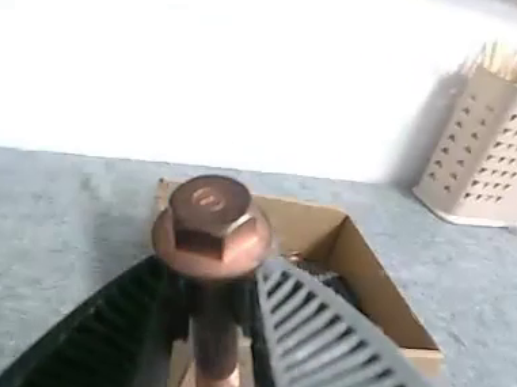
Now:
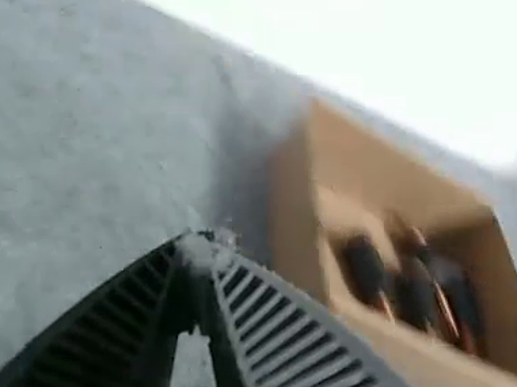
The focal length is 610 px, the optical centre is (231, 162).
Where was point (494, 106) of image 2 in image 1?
[333, 128]
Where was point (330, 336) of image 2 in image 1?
on the gripper
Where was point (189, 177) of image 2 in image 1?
[69, 281]
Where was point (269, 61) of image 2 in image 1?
[126, 157]
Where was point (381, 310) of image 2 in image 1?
hidden
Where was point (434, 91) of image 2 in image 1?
[278, 133]
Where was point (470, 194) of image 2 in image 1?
[320, 209]
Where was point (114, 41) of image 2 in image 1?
out of view
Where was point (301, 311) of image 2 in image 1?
on the gripper
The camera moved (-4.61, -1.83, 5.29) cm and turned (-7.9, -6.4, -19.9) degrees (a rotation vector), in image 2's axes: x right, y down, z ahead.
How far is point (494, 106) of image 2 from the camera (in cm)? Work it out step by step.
Match in image 1: (333, 128)
Lens distortion: small
With the camera's turn undone = (333, 128) rotated by (7.9, 6.4, 19.9) degrees = (426, 93)
Disparity in x = 426 − 494 = -68 px
Pixels from centre = 426 − 231 = 195 px
Depth = (focal length × move right − pixels from centre × move ahead) / disparity = (610 × (-4.61) − 195 × 5.29) / (-68) = (-2812.1 − 1031.55) / (-68) = -3843.65 / (-68) = 56.5 cm
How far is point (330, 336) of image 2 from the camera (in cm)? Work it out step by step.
Match in image 1: it moves with the camera, so can't triangulate
Depth by eye ≈ 9.6 cm
